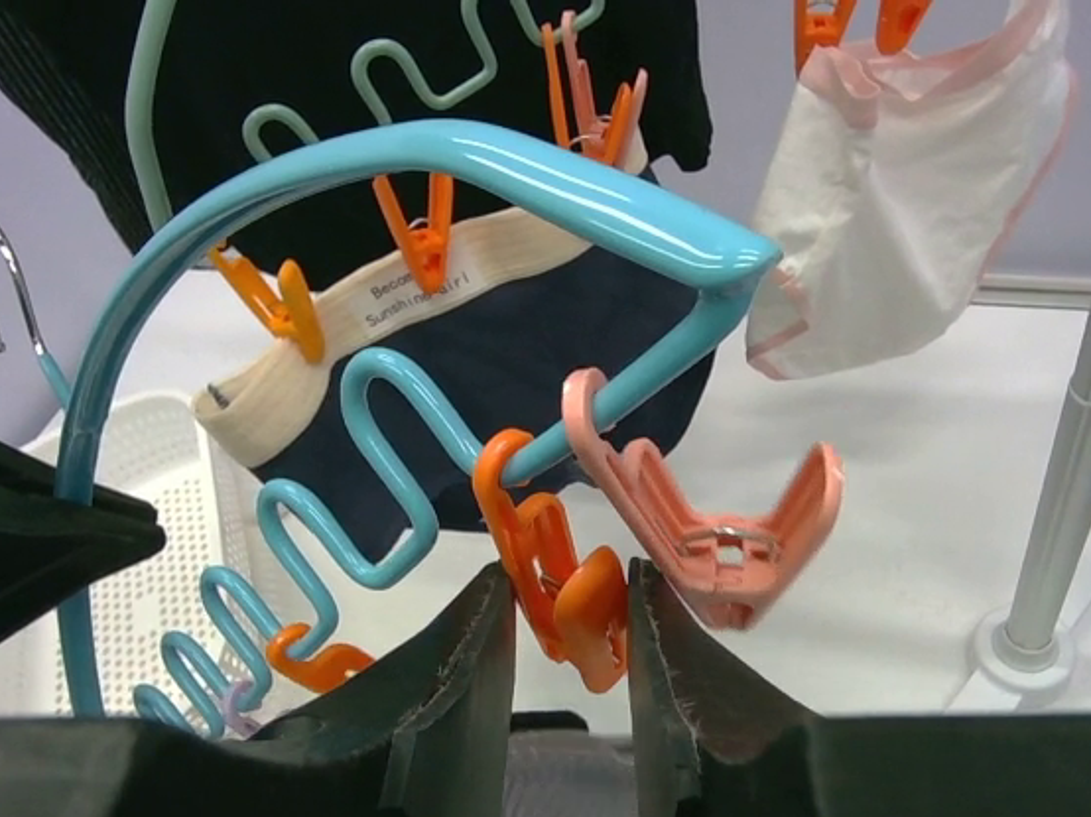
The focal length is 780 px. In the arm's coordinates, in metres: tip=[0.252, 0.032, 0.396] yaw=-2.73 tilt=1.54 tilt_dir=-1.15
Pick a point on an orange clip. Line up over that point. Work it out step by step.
Orange clip: at (558, 571)
Spot straight below the gripper: (573, 578)
Error right in the picture ≈ 0.000 m
Error up in the picture ≈ -0.004 m
Picture right, in the arm's axes = (cos(yaw), sin(yaw)) = (cos(-2.73), sin(-2.73)) = (-0.916, -0.400)
Picture up, in the arm's axes = (-sin(yaw), cos(yaw)) = (0.400, -0.916)
Move = error right × picture right + error up × picture up = 0.000 × (-0.916, -0.400) + (-0.004) × (0.400, -0.916) = (-0.002, 0.004) m
Goal = tip + move = (0.252, 0.032) + (-0.002, 0.004) = (0.250, 0.036) m
Length of the move = √((-0.002)² + 0.004²) = 0.004 m
Lined up before moving (within 0.02 m)? 0.004 < 0.02, so yes
